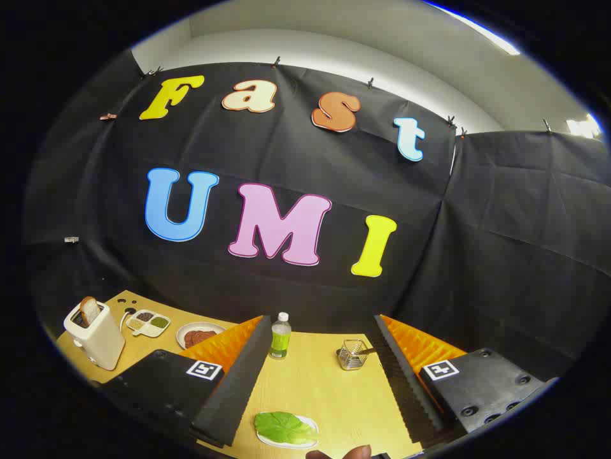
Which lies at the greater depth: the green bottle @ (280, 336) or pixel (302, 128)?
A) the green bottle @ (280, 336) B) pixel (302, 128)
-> B
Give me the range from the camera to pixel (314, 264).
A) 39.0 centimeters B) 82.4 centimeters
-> B
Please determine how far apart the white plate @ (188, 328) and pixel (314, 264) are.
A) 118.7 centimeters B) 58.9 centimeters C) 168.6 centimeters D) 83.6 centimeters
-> B
